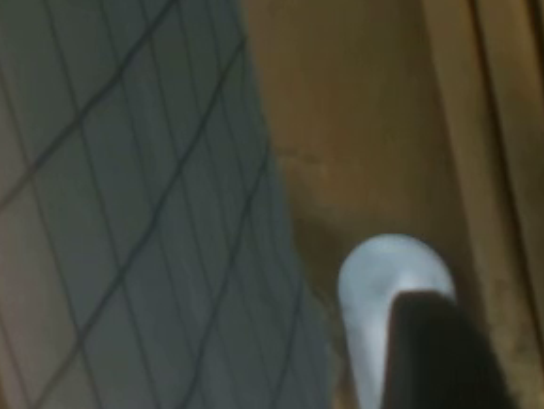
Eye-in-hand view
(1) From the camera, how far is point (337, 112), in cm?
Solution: 15.9
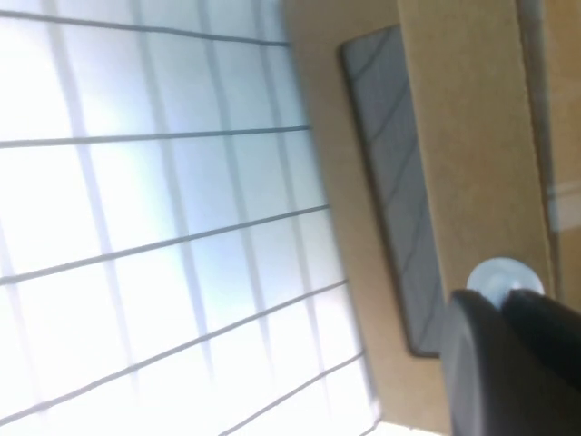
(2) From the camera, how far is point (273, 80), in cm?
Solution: 31.7
